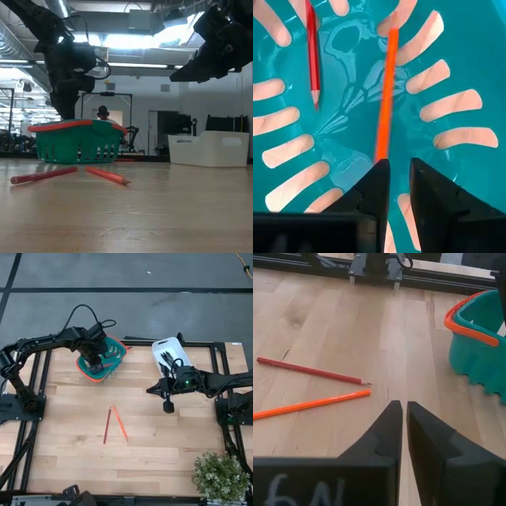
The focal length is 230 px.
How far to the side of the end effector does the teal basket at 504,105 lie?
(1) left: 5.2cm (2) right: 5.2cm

(2)

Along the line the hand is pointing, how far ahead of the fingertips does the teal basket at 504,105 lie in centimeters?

1.3cm

